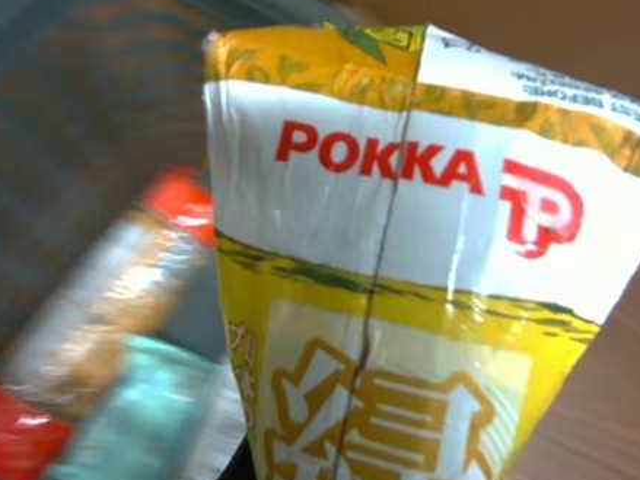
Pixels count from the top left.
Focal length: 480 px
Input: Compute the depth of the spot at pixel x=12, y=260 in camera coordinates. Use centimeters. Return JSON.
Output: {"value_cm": 36.8}
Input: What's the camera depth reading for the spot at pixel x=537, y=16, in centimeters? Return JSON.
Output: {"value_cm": 49.9}
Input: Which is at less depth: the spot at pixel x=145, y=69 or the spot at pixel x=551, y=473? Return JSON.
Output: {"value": "spot at pixel x=145, y=69"}
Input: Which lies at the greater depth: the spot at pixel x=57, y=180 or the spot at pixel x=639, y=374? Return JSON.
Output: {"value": "spot at pixel x=639, y=374"}
